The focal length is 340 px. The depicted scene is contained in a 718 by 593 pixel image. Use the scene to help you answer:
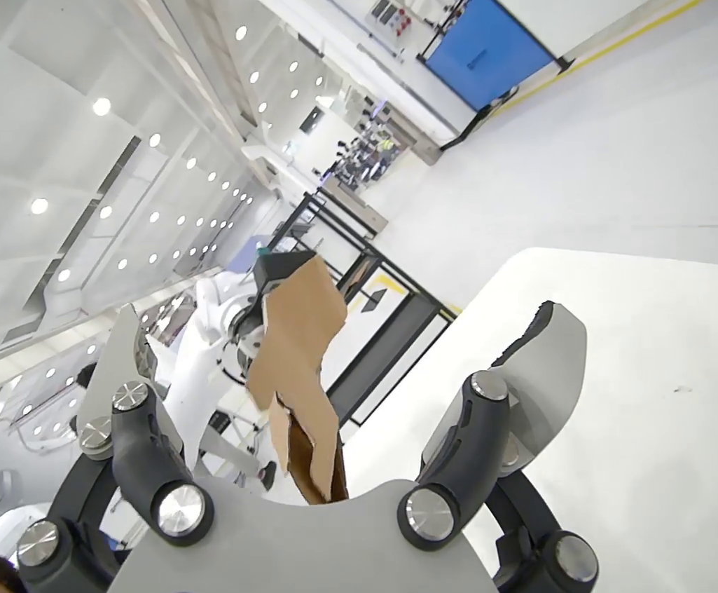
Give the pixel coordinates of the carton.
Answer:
(300, 356)

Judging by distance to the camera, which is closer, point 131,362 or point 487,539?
point 131,362

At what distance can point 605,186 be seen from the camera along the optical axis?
5.667 ft

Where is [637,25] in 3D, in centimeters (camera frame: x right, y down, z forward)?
(201.6, -193.5, 232.4)

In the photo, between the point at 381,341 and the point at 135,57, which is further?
the point at 135,57

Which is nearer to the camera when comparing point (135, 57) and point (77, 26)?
point (77, 26)

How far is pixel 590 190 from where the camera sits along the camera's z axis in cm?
181.0

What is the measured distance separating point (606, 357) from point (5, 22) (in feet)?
14.456

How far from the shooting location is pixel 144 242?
18.085 ft

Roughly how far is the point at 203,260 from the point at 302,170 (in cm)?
255.4

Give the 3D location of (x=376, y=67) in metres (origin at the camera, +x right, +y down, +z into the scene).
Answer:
(0.167, -2.384, 3.430)

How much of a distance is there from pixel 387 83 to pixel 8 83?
363.9cm

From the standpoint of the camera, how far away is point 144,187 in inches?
186.91

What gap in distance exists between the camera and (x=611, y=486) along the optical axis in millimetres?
309

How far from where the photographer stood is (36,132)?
9.789 feet

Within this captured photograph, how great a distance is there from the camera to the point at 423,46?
3.525m

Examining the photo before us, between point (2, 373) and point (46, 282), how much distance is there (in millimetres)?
1284

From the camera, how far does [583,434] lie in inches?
14.17
